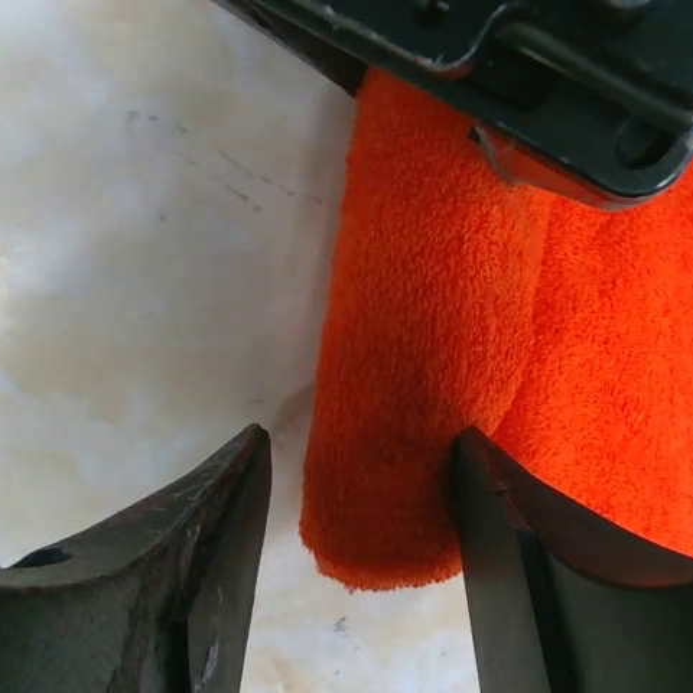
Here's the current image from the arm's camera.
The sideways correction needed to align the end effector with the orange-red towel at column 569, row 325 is 0.054 meters to the right.
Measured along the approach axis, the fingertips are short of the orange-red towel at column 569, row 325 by 0.032 meters.
